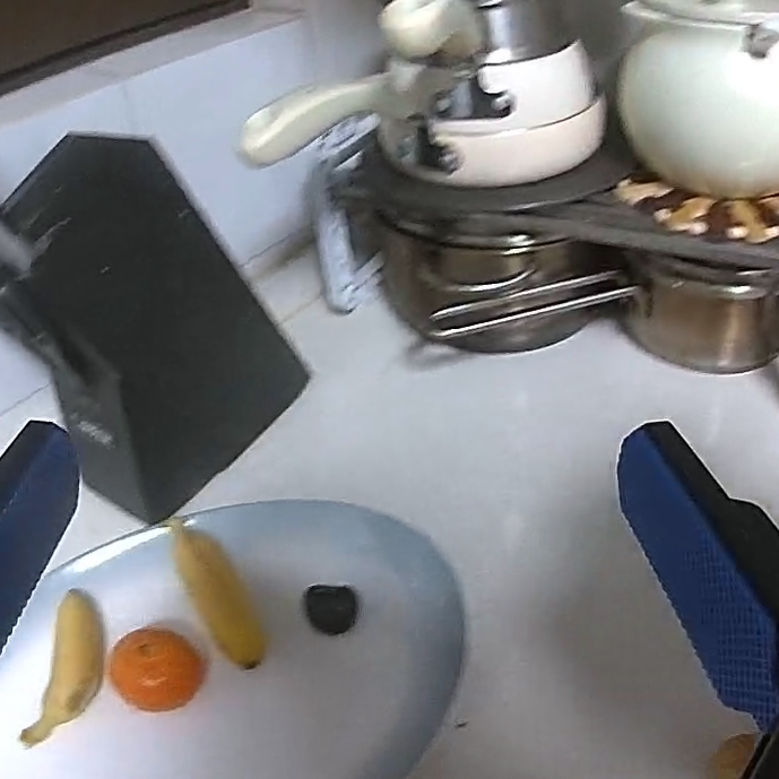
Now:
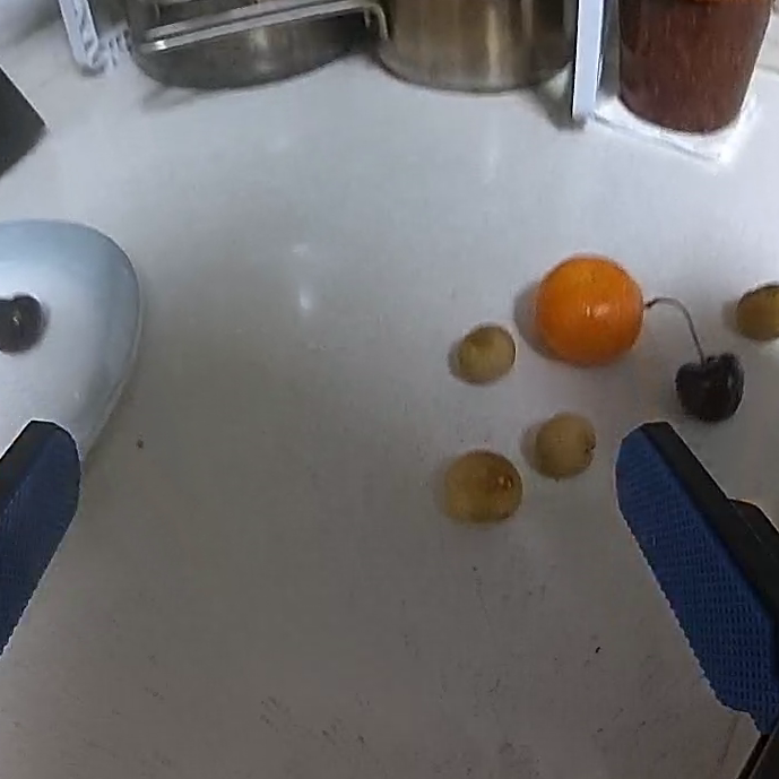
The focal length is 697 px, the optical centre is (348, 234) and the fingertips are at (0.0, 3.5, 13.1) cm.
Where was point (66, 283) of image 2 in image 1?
[380, 573]
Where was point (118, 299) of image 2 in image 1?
[440, 600]
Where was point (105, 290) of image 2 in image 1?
[424, 587]
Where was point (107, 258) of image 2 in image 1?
[425, 558]
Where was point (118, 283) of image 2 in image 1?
[439, 585]
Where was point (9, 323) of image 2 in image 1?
[330, 611]
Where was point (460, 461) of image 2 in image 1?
[731, 744]
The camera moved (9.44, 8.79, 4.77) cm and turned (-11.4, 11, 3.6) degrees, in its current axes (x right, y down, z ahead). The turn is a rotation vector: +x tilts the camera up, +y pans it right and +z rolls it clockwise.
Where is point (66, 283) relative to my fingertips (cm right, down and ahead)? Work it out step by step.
Same point in image 1: (380, 573)
Lens distortion: too large to triangulate
Depth by eye ≈ 33.2 cm
Right of the camera ≈ -14.3 cm
Down from the camera ≈ 2.5 cm
From the fingertips = (right, down, depth) - fingertips = (-14.3, 2.5, 33.2) - (0.0, 3.5, 13.1) = (-14.3, -1.0, 20.1) cm
Between the fingers? no
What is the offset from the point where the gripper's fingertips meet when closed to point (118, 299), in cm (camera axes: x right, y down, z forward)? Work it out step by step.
Same point in image 1: (440, 600)
Lens distortion: too large to triangulate
Depth by eye ≈ 30.7 cm
Right of the camera ≈ -10.6 cm
Down from the camera ≈ 3.0 cm
From the fingertips = (right, down, depth) - fingertips = (-10.6, 3.0, 30.7) - (0.0, 3.5, 13.1) = (-10.6, -0.5, 17.6) cm
Between the fingers? no
